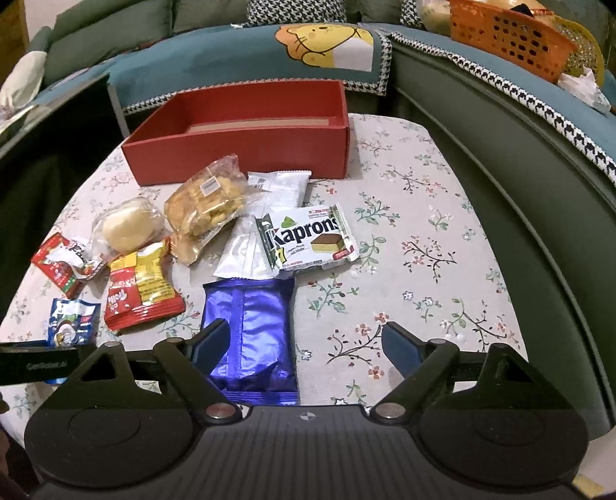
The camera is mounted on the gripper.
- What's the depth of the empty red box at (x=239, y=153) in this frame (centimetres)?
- About 30.1 cm.
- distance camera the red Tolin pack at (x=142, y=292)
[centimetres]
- About 21.7 cm.
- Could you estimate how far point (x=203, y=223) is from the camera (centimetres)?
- About 23.5 cm.
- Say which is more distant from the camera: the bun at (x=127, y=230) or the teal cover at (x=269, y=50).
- The teal cover.
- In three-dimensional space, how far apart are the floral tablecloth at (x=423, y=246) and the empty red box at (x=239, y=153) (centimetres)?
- About 21.9 cm.
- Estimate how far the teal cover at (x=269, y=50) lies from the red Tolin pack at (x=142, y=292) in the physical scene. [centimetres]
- About 58.1 cm.
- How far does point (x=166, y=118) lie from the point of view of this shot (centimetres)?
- About 37.6 cm.
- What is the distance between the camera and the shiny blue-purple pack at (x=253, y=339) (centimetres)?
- About 19.8 cm.
